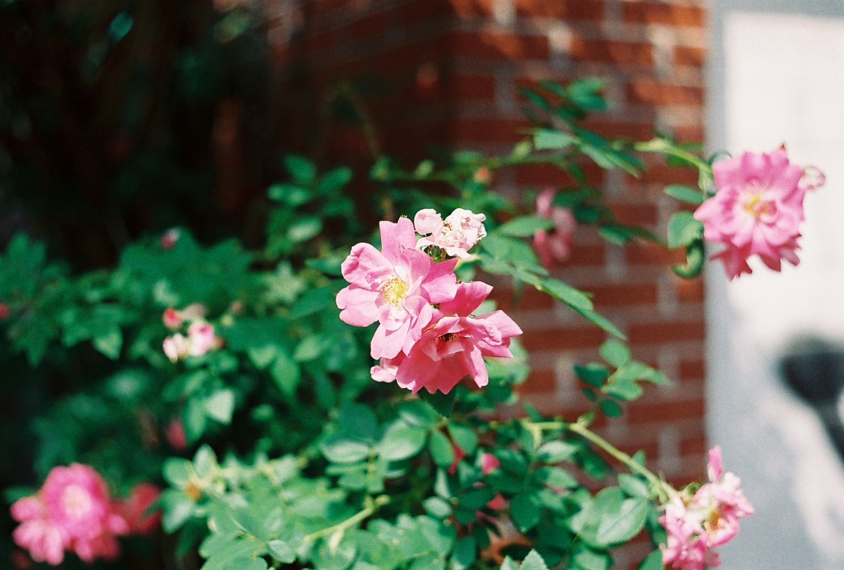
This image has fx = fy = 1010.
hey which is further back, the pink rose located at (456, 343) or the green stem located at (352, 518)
Measured from the camera, the farther of the pink rose located at (456, 343) and the green stem located at (352, 518) is the green stem.
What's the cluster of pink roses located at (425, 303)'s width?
The width across the cluster of pink roses located at (425, 303) works out to 0.090m.
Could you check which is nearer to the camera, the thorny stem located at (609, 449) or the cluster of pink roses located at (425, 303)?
Depth-wise, of the thorny stem located at (609, 449) and the cluster of pink roses located at (425, 303), the nearer is the cluster of pink roses.
